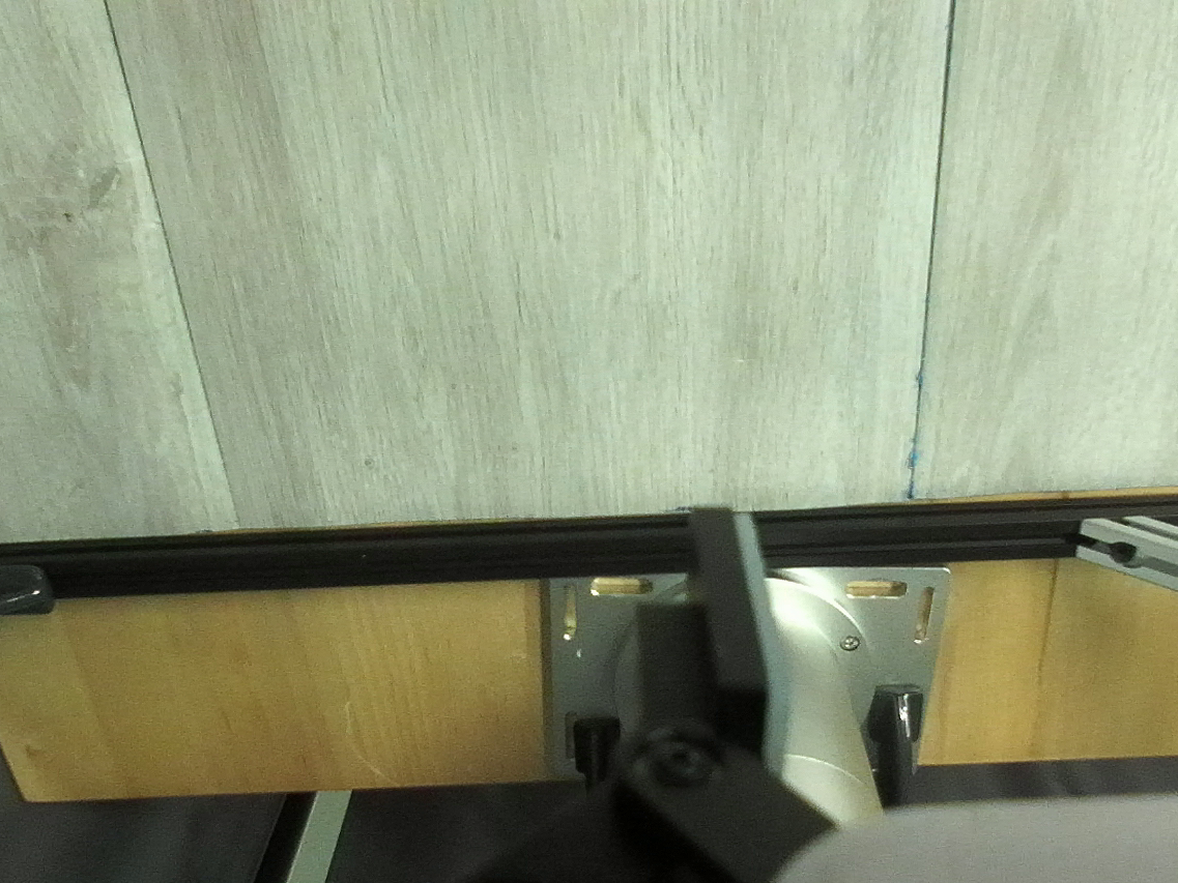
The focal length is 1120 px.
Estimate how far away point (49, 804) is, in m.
0.620
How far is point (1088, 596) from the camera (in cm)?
52.8
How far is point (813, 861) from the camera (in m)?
0.080
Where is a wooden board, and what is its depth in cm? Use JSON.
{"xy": [546, 215], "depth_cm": 44.4}
